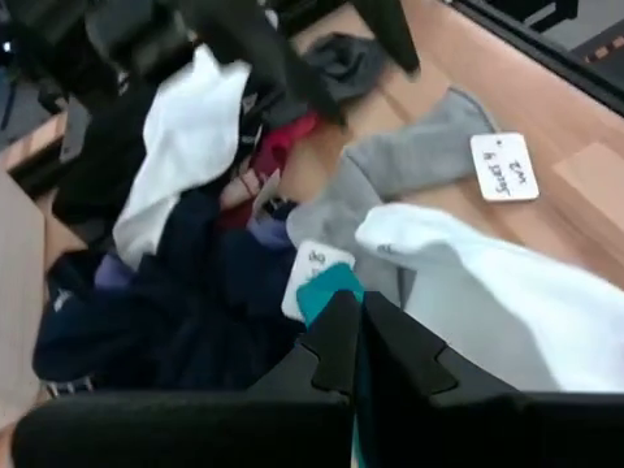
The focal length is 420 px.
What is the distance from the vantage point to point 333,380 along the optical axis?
0.202ft

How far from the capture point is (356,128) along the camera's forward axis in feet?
1.16

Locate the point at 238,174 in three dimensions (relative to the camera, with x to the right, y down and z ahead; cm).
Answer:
(-5.6, -4.5, 32.6)

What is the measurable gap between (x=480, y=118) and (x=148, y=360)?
259mm

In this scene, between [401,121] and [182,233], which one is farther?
[401,121]

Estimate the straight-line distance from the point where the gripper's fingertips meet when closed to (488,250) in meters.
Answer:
0.11

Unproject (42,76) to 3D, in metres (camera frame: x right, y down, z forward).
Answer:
(-0.281, -0.165, 0.442)

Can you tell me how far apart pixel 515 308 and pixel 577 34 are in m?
1.66

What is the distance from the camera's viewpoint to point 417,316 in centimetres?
21.7

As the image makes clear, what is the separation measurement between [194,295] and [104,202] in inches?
4.18

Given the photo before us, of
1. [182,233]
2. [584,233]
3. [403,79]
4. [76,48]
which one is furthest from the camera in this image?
[76,48]

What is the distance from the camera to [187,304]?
24.4 centimetres

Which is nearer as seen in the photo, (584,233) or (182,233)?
(584,233)

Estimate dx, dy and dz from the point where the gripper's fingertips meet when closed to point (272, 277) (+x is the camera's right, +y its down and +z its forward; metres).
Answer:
(-0.036, 0.006, 0.145)

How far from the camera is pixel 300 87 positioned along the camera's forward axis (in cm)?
18.9

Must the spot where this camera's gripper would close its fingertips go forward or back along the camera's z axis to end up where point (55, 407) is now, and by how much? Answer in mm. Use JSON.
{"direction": "back", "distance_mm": 74}

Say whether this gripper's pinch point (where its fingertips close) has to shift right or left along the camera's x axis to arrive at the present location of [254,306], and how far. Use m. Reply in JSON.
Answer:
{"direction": "left", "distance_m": 0.046}

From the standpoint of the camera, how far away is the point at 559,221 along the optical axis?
0.781 feet

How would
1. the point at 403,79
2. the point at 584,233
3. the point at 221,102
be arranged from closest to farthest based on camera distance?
the point at 584,233, the point at 221,102, the point at 403,79

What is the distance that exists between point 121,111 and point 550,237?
1.082 ft

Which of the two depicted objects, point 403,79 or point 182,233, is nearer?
point 182,233

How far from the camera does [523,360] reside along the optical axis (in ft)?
0.58

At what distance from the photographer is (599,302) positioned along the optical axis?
0.17 meters

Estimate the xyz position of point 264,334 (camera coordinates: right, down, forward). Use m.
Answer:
(-0.026, 0.056, 0.236)

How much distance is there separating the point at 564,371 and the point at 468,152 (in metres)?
0.16

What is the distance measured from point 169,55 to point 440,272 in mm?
174

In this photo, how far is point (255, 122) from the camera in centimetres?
33.4
